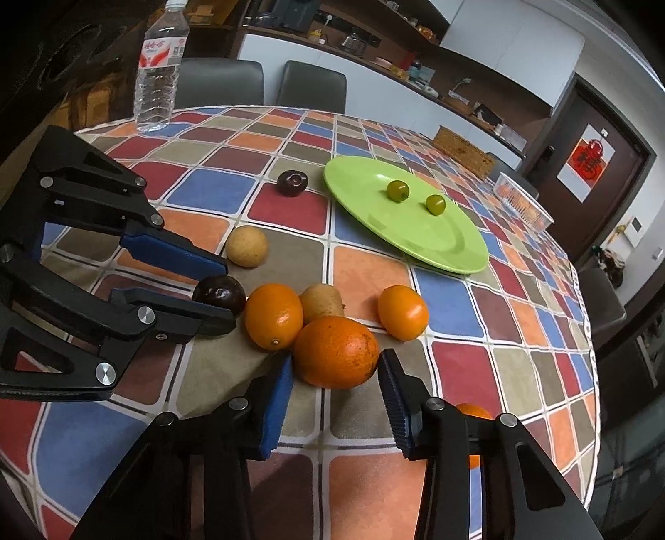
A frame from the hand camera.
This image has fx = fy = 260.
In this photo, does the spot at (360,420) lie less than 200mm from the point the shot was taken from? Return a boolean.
True

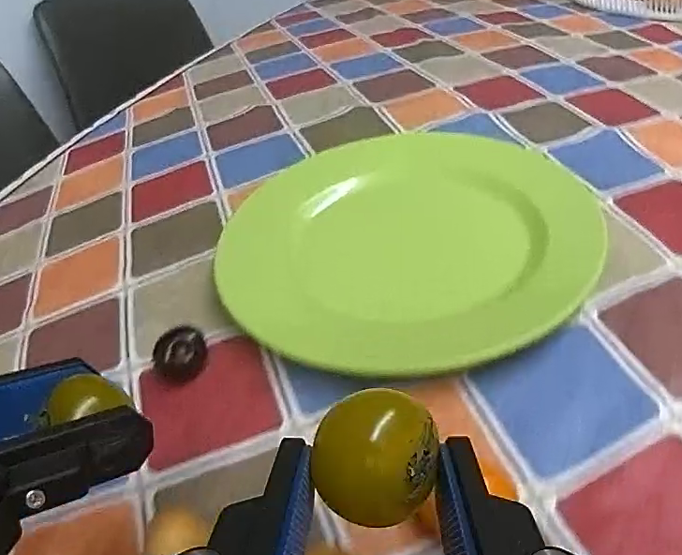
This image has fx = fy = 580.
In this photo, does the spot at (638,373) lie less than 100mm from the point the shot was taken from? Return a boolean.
False

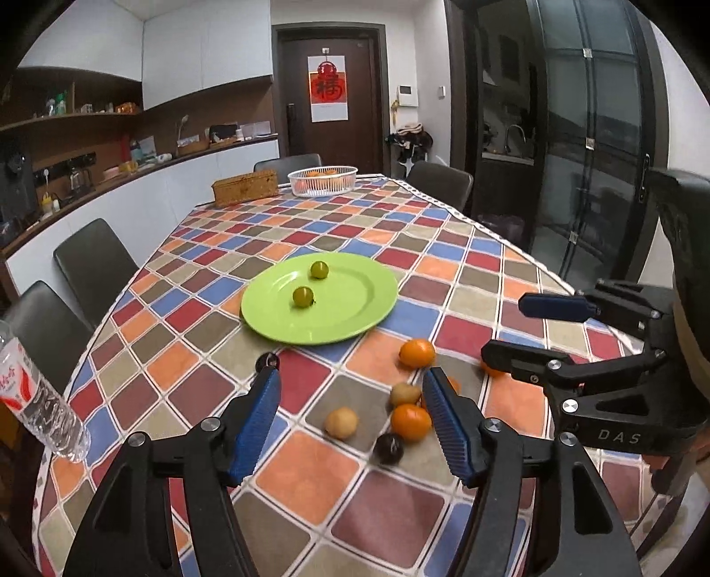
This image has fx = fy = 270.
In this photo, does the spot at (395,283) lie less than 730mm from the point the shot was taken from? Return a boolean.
True

